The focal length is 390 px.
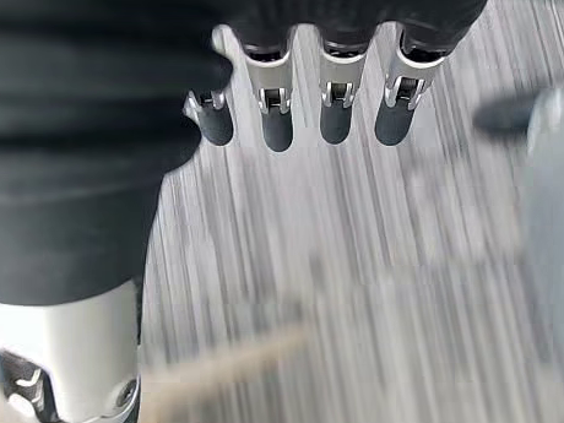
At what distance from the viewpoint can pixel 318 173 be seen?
686mm

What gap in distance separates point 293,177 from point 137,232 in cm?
65.0

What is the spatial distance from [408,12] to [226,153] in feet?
2.323

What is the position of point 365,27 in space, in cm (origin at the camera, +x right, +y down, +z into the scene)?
(1.8, -3.9, 8.5)

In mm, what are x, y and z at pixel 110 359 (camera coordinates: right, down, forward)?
(-29, 25, 62)

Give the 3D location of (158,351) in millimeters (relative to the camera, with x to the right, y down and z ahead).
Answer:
(-264, 298, 800)

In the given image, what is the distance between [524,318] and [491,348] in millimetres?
62

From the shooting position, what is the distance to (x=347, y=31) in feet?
0.281

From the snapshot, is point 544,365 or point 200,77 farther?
point 544,365

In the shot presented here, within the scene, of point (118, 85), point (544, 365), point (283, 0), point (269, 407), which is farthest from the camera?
point (269, 407)

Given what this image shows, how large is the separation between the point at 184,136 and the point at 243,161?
697mm

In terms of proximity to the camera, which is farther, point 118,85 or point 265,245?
point 265,245

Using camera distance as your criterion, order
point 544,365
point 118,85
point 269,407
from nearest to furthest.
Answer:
point 118,85 → point 544,365 → point 269,407

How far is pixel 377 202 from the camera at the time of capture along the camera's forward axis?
0.643 m

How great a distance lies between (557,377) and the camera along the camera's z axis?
1.728 feet

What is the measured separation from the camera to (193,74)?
0.062m

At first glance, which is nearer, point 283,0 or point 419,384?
point 283,0

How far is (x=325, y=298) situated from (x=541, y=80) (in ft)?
1.478

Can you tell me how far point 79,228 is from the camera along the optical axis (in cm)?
5.2

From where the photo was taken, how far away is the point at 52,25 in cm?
4.4

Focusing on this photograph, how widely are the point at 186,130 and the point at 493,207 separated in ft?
1.988

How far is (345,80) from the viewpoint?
0.509ft

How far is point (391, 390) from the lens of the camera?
1.999 feet
